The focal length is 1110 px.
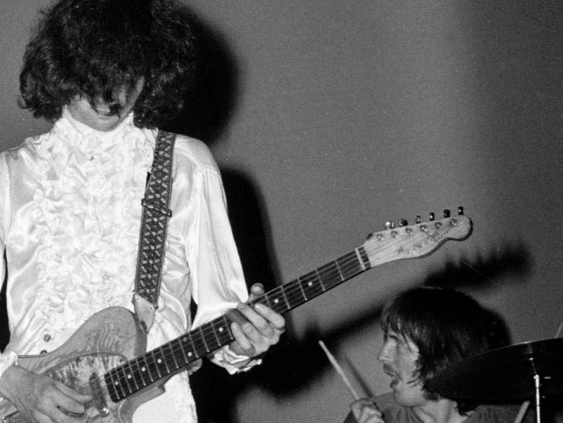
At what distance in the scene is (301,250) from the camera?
163 inches

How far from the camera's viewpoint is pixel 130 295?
2.45 meters

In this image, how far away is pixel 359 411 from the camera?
313cm

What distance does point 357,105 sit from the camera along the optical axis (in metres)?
4.15

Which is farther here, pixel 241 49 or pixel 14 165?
pixel 241 49

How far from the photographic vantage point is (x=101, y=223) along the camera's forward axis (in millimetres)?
2540

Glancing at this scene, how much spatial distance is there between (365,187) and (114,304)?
6.01ft

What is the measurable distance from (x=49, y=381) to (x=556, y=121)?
2.39 m

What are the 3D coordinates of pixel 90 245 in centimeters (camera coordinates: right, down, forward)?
(-43, 8, 251)

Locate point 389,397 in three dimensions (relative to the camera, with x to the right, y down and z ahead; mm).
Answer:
(319, 551, 3313)

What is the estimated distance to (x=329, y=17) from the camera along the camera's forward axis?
13.7 ft

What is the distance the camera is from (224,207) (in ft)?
8.54

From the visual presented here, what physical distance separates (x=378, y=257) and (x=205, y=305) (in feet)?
1.32

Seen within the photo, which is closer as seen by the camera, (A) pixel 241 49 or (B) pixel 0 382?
(B) pixel 0 382

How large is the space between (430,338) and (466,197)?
40.5 inches

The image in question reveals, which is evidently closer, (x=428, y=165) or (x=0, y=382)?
(x=0, y=382)

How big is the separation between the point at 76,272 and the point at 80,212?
0.15m

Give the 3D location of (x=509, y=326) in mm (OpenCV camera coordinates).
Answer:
(830, 419, 4076)

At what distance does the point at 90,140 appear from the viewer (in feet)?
8.53

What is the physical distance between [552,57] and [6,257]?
2.21 m

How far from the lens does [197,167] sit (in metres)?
2.62
